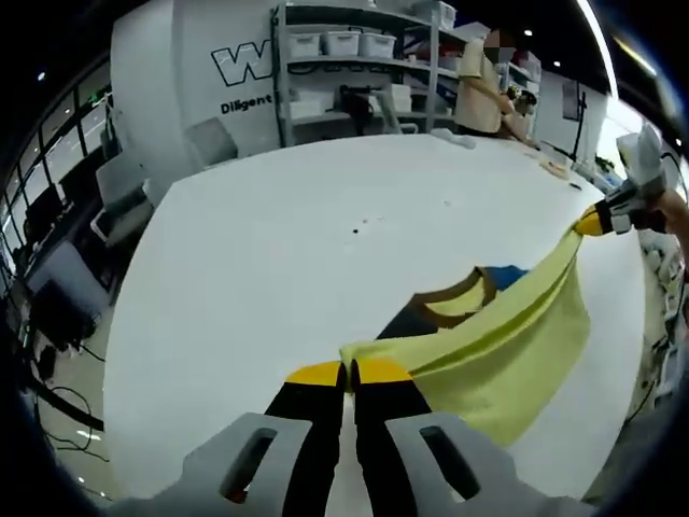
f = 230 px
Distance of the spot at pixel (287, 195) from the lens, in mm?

482 mm

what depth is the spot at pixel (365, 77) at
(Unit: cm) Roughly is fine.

204 cm

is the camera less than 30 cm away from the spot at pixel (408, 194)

no

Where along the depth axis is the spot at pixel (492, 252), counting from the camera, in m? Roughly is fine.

0.34 m

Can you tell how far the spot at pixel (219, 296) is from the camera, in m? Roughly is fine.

0.28 m

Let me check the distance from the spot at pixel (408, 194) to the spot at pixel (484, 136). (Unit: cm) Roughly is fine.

121 cm

